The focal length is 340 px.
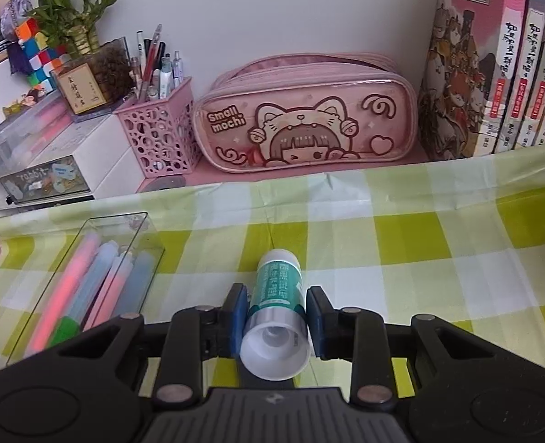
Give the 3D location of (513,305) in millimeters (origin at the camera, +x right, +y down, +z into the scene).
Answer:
(165, 59, 186)

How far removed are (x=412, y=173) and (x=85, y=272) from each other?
0.28 metres

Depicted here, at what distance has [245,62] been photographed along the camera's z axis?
0.37 metres

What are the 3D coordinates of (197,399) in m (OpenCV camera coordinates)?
(-0.014, 0.033, 0.057)

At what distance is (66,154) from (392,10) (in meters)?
0.38

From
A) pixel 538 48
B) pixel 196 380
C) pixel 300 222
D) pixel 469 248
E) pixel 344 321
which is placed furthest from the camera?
pixel 300 222

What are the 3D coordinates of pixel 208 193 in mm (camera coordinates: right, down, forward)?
(-62, -27, 328)

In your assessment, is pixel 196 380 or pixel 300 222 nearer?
pixel 196 380

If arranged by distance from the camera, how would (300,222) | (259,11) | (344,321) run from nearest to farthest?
(344,321)
(300,222)
(259,11)

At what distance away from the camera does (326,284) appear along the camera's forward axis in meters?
0.24

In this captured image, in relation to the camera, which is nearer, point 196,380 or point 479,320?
point 196,380

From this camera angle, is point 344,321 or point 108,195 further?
point 108,195

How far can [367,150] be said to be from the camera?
0.33m

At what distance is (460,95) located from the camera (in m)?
0.25

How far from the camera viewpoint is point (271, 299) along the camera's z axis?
133 mm

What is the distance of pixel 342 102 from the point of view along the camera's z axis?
299 mm

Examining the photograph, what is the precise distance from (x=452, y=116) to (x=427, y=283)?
0.15 meters

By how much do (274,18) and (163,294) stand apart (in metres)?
0.31

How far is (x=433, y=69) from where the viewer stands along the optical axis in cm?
31.3

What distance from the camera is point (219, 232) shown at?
30.7 centimetres

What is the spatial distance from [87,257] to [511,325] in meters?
0.32

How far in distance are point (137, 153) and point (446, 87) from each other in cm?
35.4

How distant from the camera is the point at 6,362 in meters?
0.23
